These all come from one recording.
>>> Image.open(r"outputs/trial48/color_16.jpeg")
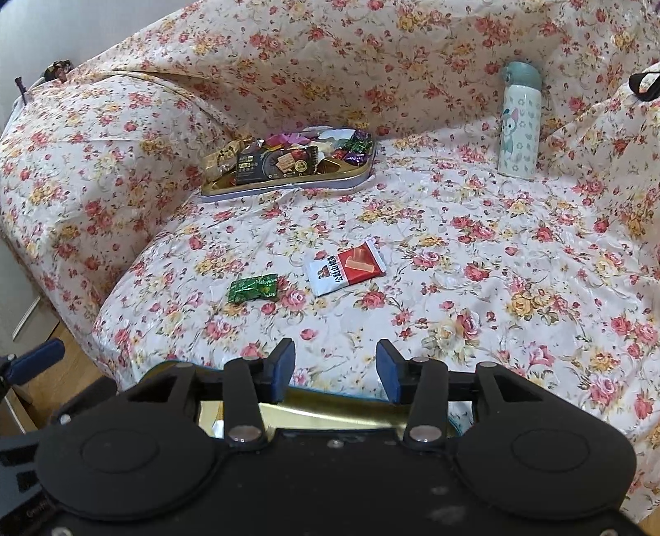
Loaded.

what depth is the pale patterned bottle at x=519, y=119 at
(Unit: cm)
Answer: Its depth is about 36.8 centimetres.
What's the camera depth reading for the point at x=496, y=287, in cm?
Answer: It's 27.2 centimetres away.
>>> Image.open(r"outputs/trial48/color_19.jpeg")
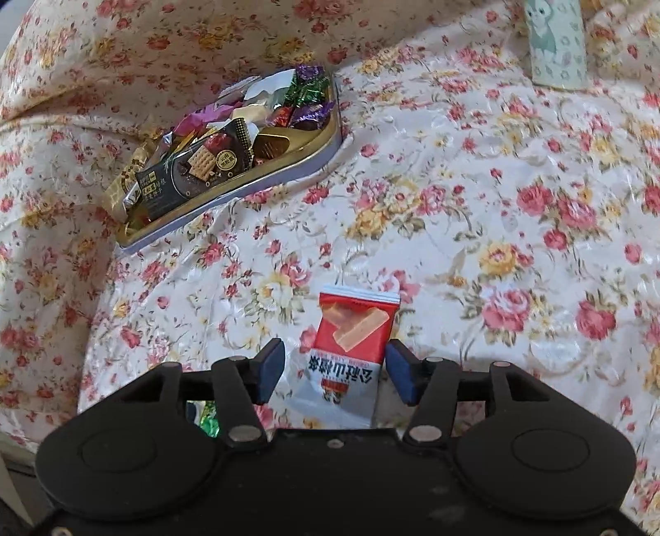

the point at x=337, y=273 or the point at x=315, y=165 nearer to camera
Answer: The point at x=337, y=273 is nearer.
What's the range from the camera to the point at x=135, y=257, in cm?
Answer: About 31.1 centimetres from the camera.
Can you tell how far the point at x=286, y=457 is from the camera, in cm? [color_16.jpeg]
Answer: 5.0 centimetres.
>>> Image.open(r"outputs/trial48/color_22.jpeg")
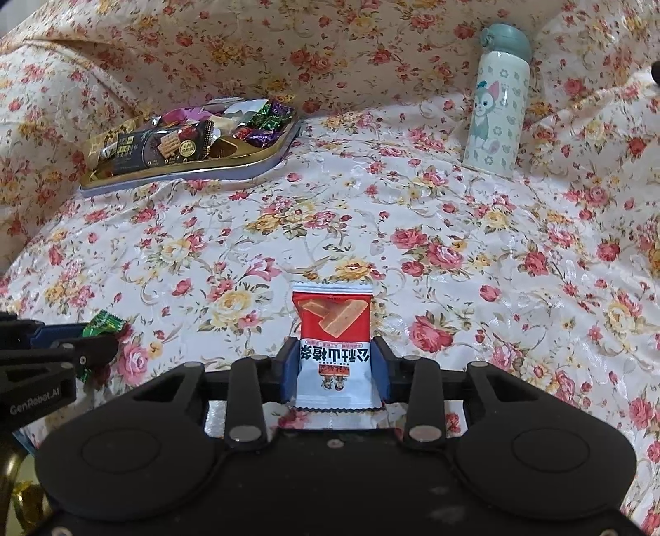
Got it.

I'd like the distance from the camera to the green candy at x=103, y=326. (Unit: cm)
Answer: It's roughly 16.3 centimetres from the lens.
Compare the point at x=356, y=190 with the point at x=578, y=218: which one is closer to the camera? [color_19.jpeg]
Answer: The point at x=578, y=218 is nearer the lens.
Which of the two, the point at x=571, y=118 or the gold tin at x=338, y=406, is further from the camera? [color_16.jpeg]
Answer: The point at x=571, y=118, I'd say.
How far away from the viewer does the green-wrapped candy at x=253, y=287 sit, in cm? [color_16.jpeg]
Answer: It's roughly 31.7 centimetres from the lens.
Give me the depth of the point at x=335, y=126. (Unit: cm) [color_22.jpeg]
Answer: Somewhere near 40.8 centimetres.
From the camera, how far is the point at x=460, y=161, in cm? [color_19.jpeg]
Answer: The camera is 20.8 centimetres from the point at x=460, y=161.
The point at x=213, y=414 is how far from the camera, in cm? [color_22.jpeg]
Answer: Depth: 13.0 centimetres.
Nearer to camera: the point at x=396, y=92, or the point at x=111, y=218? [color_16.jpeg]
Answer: Going with the point at x=111, y=218.
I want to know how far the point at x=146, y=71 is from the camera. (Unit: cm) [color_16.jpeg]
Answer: Estimated at 47.2 centimetres.
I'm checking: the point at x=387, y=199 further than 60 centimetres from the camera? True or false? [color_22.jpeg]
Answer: False
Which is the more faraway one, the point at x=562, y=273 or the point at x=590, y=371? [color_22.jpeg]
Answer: That's the point at x=562, y=273.
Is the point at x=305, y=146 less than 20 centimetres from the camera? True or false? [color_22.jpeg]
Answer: False
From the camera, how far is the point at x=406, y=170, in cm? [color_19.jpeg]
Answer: Estimated at 22.2 centimetres.
